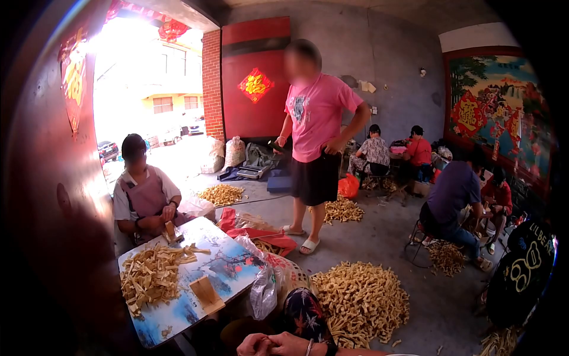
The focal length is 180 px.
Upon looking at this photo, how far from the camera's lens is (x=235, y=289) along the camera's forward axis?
0.564 meters

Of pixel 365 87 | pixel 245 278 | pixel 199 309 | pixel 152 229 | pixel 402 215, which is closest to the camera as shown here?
pixel 199 309

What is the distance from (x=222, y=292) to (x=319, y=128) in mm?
900

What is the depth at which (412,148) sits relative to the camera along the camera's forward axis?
1.864 metres

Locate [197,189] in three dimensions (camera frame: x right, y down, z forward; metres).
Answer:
(-1.155, -0.060, 2.250)

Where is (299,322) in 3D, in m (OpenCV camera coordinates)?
(0.049, 0.410, 0.481)

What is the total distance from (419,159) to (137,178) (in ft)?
8.806

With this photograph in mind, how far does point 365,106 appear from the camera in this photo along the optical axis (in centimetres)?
83.9

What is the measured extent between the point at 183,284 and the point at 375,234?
151.4 cm

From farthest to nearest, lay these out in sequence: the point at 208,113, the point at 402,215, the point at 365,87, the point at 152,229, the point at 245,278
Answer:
the point at 208,113 → the point at 365,87 → the point at 402,215 → the point at 152,229 → the point at 245,278

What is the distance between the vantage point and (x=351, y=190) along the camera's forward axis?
1.942 m

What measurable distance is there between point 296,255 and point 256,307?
2.681 feet

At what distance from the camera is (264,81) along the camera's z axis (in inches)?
96.83

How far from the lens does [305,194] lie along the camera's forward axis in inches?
44.49

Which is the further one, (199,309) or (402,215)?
(402,215)

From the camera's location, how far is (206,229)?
86.5 centimetres

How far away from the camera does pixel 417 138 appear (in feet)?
5.819

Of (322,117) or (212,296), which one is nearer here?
(212,296)

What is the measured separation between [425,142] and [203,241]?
2491mm

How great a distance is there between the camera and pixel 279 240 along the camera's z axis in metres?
1.279

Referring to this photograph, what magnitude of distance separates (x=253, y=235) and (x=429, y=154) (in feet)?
7.542

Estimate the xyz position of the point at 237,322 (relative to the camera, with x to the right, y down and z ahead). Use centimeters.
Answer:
(-21.5, 59.3, 67.2)

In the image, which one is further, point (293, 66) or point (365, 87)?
point (365, 87)
